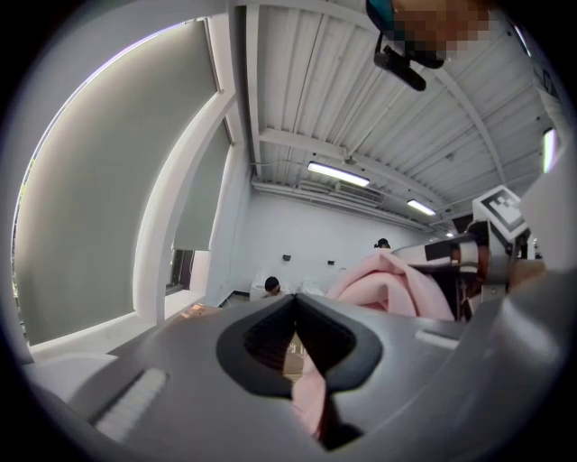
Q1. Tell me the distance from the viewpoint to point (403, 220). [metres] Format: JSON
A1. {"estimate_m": 3.1}

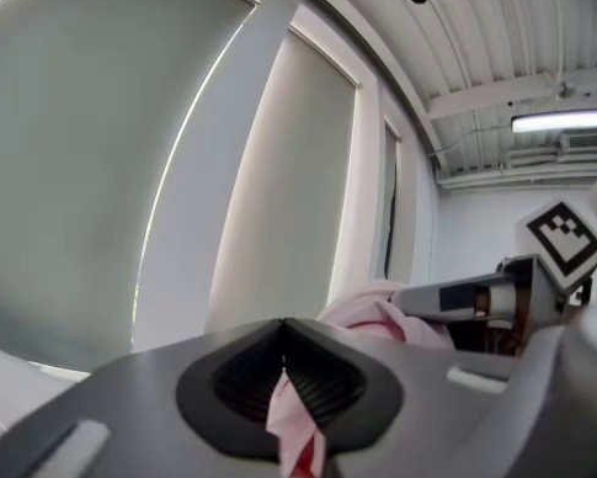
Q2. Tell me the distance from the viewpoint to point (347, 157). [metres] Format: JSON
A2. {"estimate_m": 1.2}

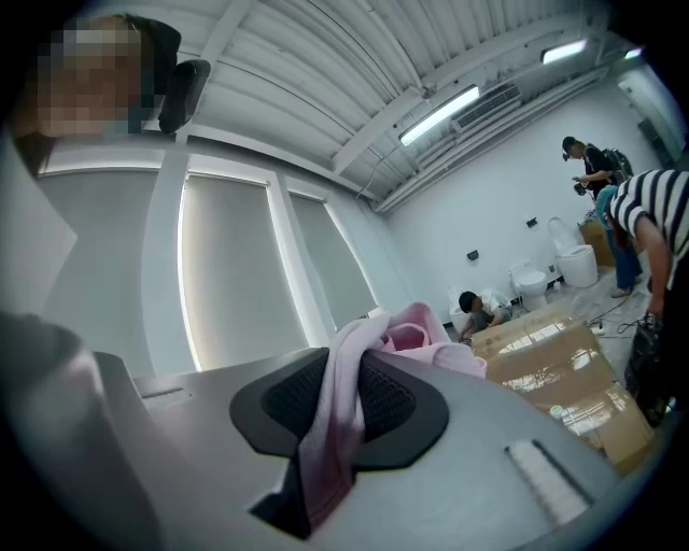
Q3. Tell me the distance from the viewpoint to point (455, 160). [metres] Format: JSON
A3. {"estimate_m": 2.0}

